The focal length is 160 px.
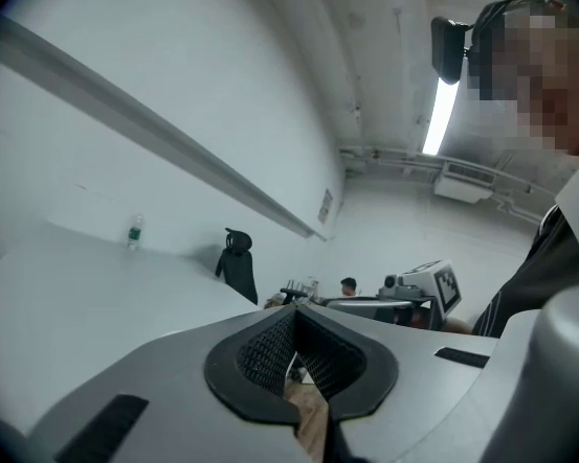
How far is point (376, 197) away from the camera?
2883 millimetres

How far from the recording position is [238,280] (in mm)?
1073

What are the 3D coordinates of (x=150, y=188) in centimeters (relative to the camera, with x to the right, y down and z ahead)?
(-84.2, -25.8, 76.1)

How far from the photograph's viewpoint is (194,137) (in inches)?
30.38

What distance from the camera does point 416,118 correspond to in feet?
4.852

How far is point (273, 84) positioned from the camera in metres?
1.098

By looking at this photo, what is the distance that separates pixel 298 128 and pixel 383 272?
257.5cm

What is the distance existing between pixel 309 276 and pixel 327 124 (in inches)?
101.73

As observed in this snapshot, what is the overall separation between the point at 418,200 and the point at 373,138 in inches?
57.33

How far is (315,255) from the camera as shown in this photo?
2.889 meters

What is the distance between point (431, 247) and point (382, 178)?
1651mm

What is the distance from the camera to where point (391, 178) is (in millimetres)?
2809

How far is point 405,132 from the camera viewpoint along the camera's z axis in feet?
5.794

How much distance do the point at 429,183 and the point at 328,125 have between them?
222.4cm

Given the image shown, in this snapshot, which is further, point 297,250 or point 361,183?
point 361,183

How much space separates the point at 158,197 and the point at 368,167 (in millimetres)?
3405

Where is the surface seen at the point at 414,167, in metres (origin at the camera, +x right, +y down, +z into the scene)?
(2.108, -1.080, 2.163)

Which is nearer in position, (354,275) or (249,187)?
(249,187)

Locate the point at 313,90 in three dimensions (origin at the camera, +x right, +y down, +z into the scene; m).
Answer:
(0.297, -1.763, 1.568)

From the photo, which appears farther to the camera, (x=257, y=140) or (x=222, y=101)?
(x=257, y=140)

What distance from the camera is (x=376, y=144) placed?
7.374ft

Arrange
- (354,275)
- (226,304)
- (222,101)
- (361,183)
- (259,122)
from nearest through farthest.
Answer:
(226,304) → (222,101) → (259,122) → (354,275) → (361,183)

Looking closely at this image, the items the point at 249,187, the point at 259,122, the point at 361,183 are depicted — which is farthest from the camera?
the point at 361,183
